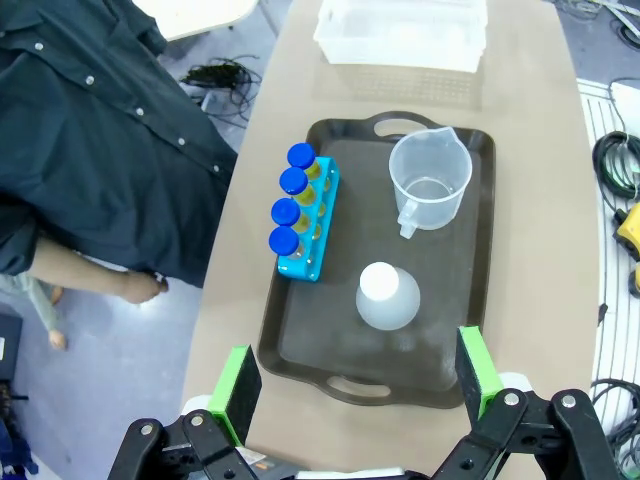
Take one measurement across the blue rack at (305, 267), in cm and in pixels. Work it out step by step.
True size ≈ 17.3 cm
Edges: (296, 278), (326, 157)
Size in the image = √((326 − 296)² + (278 − 157)²) = 125 px
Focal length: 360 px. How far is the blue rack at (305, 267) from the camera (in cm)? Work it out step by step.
Depth = focal length × true size ÷ size in the image = 360 × 17.3 ÷ 125 = 49.8 cm
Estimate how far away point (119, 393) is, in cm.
158.5
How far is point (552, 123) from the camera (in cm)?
48.6
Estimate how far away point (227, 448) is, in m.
0.082
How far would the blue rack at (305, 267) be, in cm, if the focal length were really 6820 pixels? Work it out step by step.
Depth = focal length × true size ÷ size in the image = 6820 × 17.3 ÷ 125 = 943.9 cm
